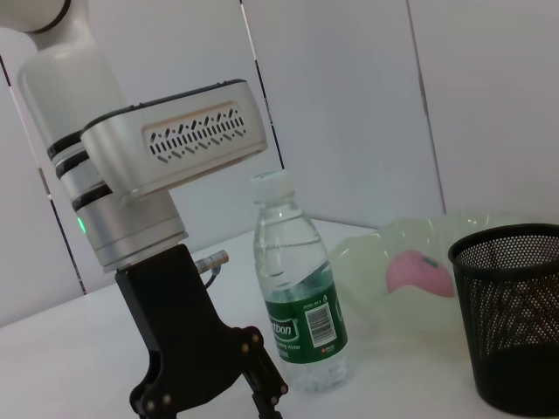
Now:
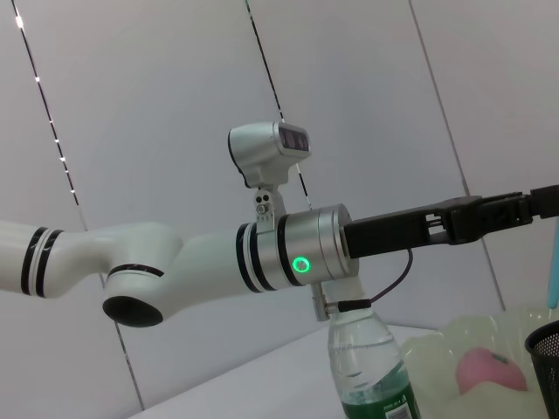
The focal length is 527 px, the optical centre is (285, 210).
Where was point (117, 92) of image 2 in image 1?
out of view
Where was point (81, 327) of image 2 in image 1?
[15, 211]
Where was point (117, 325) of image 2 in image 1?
[54, 210]
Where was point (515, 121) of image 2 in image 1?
[479, 14]
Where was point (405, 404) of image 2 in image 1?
[326, 304]
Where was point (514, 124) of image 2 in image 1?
[478, 16]
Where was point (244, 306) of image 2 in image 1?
[190, 198]
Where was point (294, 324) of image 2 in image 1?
[242, 217]
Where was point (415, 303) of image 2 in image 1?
[361, 202]
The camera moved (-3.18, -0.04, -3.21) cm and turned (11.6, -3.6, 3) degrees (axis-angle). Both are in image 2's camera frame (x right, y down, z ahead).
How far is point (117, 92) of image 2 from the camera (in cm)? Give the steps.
In image 1: out of view, so can't triangulate
Estimated depth ≈ 92.7 cm
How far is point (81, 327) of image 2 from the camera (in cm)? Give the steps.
In image 1: (15, 211)
Lens distortion: small
With the camera's turn undone = (15, 211) rotated by (-11.6, 3.6, -3) degrees = (53, 331)
Disparity in x = 53 - 81 = -28 px
Pixels from centre = 53 - 285 = -232 px
Depth = (focal length × move right - pixels from centre × move ahead) / disparity = (527 × (-3.18) - (-232) × (-3.21)) / (-28) = (-1675.86 - 744.72) / (-28) = -2420.58 / (-28) = 86.4 cm
